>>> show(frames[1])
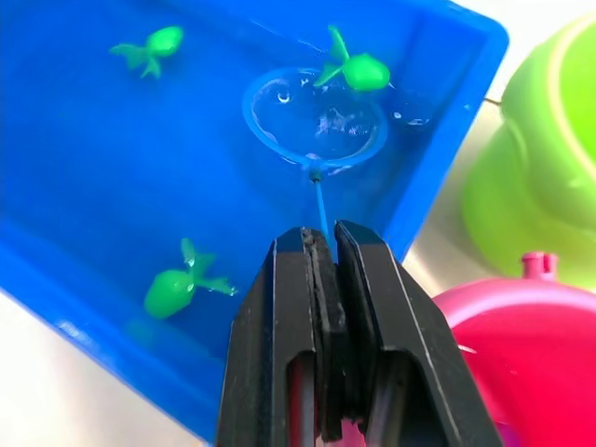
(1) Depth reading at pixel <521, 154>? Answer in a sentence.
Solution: The distance from the camera to pixel <521, 154> comes out to 130 millimetres.
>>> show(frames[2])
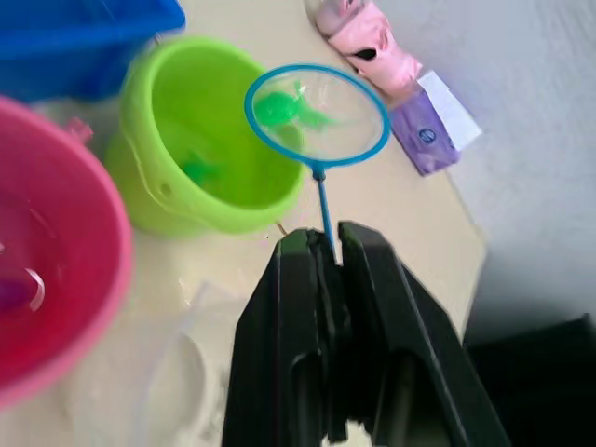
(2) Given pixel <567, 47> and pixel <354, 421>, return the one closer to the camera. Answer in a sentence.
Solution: Between pixel <567, 47> and pixel <354, 421>, the lens is nearest to pixel <354, 421>.
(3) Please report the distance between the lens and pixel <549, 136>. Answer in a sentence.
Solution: The camera sees pixel <549, 136> at a depth of 520 millimetres.
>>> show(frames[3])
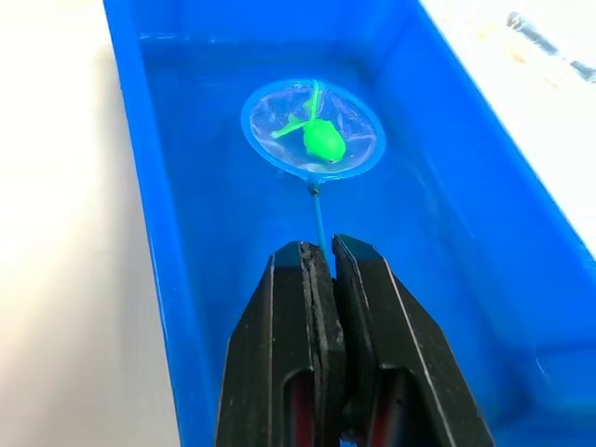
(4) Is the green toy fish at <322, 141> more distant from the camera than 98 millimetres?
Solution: yes
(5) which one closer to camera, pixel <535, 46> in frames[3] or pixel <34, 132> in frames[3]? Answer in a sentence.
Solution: When pixel <535, 46> in frames[3] and pixel <34, 132> in frames[3] are compared by distance to the camera, the closer is pixel <34, 132> in frames[3].
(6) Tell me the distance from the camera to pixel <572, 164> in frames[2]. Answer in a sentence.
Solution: Pixel <572, 164> in frames[2] is at a depth of 526 millimetres.
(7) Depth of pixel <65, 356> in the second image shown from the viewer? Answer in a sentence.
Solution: The estimated depth of pixel <65, 356> in the second image shown from the camera is 123 millimetres.
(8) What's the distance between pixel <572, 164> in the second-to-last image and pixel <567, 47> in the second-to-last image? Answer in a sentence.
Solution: From pixel <572, 164> in the second-to-last image to pixel <567, 47> in the second-to-last image it is 166 millimetres.
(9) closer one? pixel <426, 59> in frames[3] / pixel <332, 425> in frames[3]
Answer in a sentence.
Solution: Out of pixel <426, 59> in frames[3] and pixel <332, 425> in frames[3], closest to the camera is pixel <332, 425> in frames[3].
